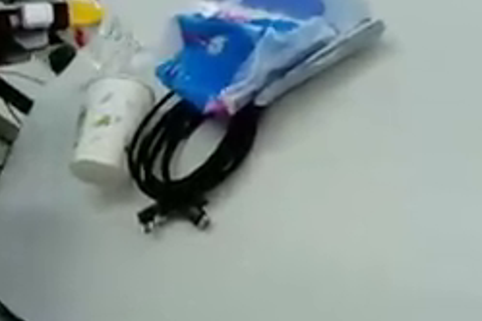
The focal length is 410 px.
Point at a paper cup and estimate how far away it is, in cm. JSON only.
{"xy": [117, 101], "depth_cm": 32.3}
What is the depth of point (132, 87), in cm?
33.3
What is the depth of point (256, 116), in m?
0.290
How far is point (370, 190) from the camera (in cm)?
21.7
